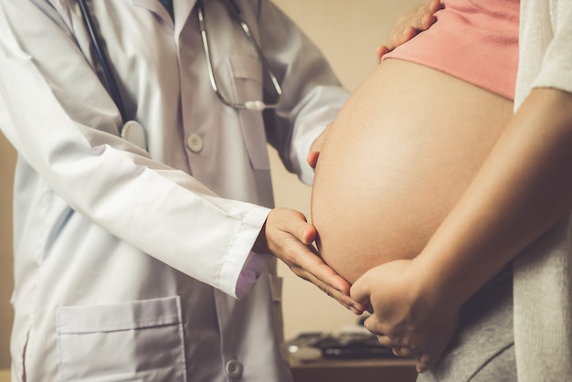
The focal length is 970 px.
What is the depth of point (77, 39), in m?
1.029
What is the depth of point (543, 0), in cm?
72.6
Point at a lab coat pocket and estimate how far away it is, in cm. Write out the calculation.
Position in the image: (248, 117)
Edge pixels: (242, 56), (259, 169)
Size in pixels = √((259 - 242)² + (169 - 56)²) = 114 px
Real size ≈ 13.5 cm
Distance from the camera = focal length × real size / size in pixels = 970 × 13.5 / 114 = 114.9 cm
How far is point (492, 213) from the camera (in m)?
0.691
